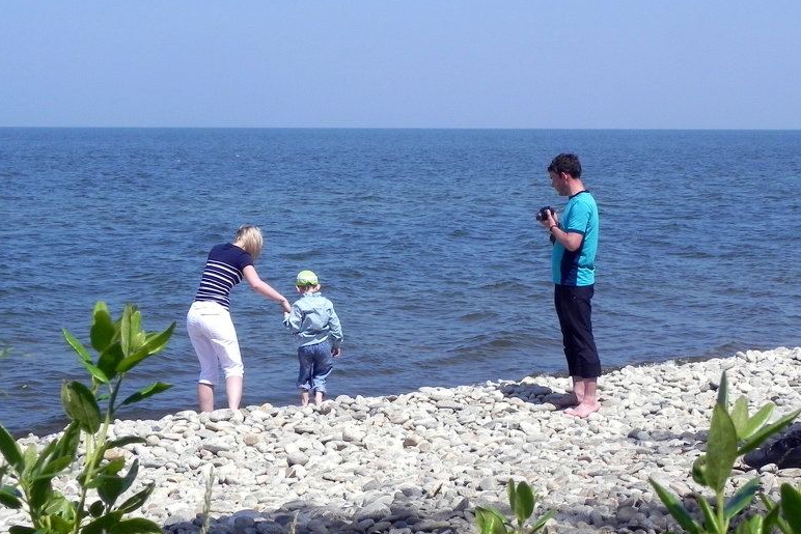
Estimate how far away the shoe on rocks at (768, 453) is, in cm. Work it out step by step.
Edge pixels: (743, 465), (788, 446)
Real size ≈ 29.4 cm
Size in the image = √((788 − 743)² + (465 − 446)²) = 49 px
Focal length ≈ 1070 px
Distance from the camera = focal length × real size ÷ size in the image = 1070 × 29.4 ÷ 49 = 642.0 cm
